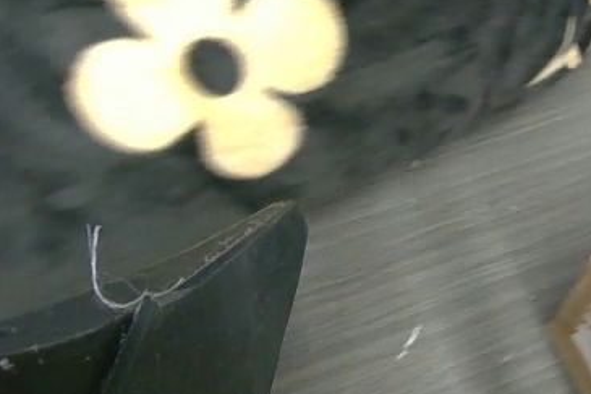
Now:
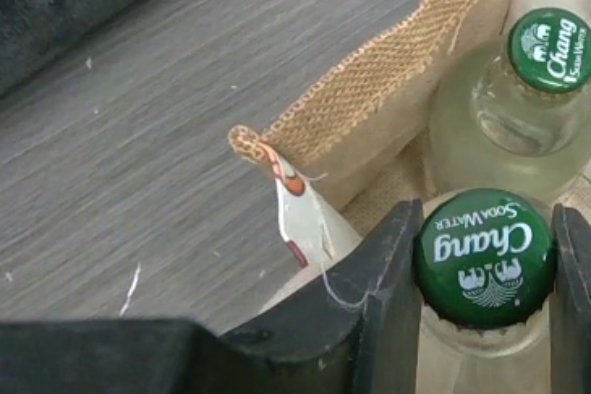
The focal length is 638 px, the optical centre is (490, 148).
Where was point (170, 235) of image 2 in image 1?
[446, 309]
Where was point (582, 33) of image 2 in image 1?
out of view
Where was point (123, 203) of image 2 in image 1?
[418, 274]
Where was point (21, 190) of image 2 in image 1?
[352, 245]
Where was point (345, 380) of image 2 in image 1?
on the gripper
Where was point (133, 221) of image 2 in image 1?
[422, 290]
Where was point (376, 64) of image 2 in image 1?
out of view
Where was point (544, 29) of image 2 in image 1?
out of view
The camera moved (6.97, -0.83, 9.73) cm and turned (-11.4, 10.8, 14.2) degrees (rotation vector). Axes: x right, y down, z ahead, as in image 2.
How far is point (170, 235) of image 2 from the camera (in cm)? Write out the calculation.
Match in image 1: (446, 309)
Lens distortion: small
Without the rotation = (446, 309) rotated by (11.4, -10.8, -14.2) degrees = (352, 203)
Disparity in x = 352 - 170 = 182 px
Pixels from centre = 352 - 490 = -138 px
Depth = (focal length * move right - pixels from centre * move ahead) / disparity = (638 * 6.97 - (-138) * 9.73) / 182 = (4446.86 - (-1342.74)) / 182 = 5789.6 / 182 = 31.8 cm
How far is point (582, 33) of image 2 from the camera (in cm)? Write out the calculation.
Match in image 1: out of view, so can't triangulate
Estimated depth: about 18.5 cm
